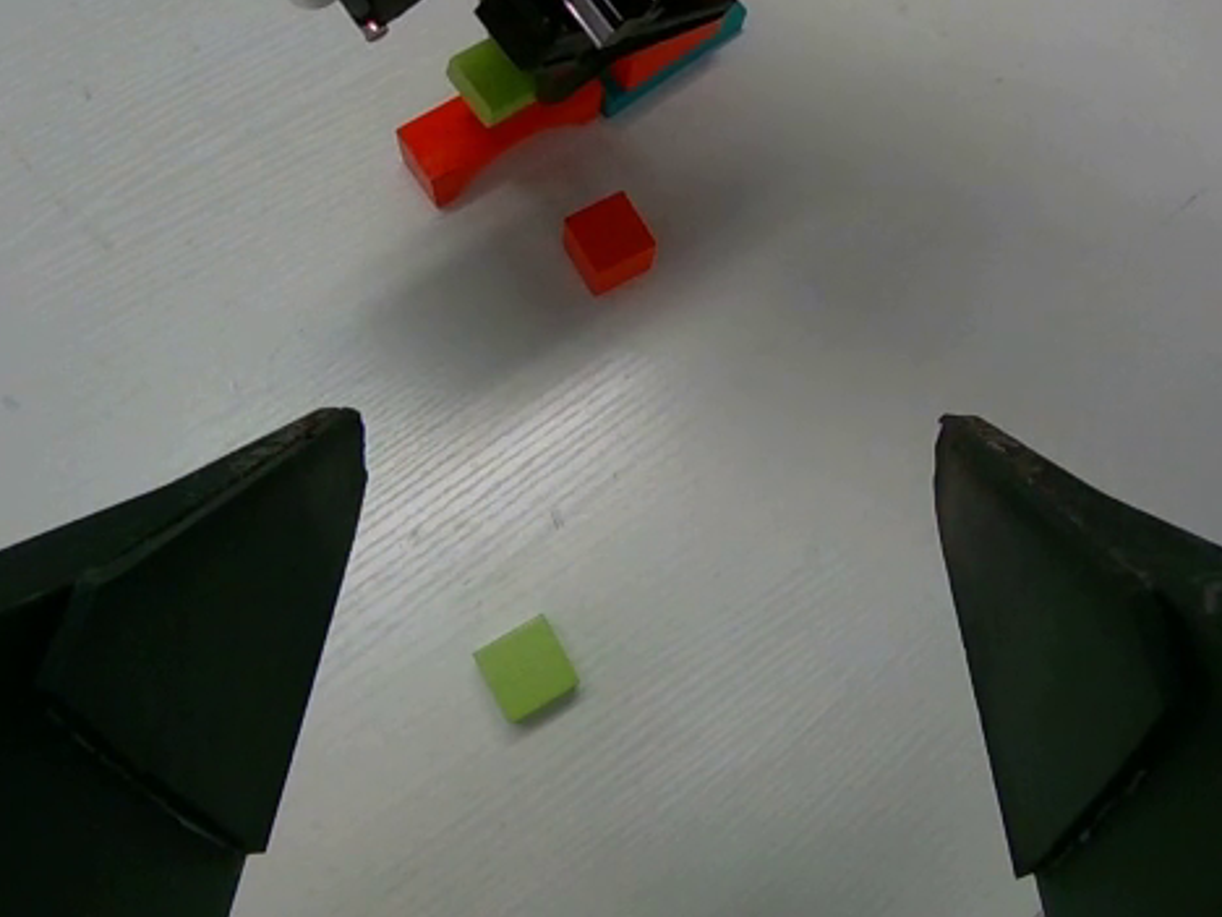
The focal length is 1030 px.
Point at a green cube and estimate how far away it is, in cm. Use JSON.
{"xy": [528, 670], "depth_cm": 33.1}
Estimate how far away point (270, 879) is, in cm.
31.4
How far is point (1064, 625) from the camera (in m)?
0.097
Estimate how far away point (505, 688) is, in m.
0.329
